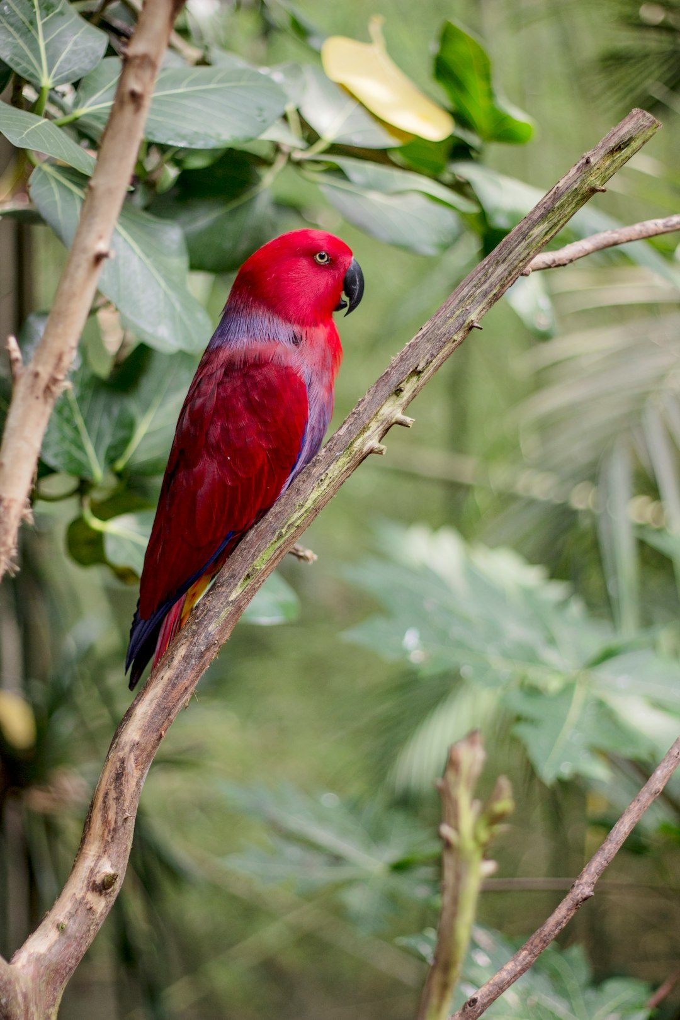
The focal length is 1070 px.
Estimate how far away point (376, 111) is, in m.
0.876
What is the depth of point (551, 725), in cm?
95.7
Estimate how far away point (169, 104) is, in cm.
76.2
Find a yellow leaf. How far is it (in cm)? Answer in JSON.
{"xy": [383, 85], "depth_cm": 89.7}
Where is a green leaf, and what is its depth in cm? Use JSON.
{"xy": [189, 104], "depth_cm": 76.7}
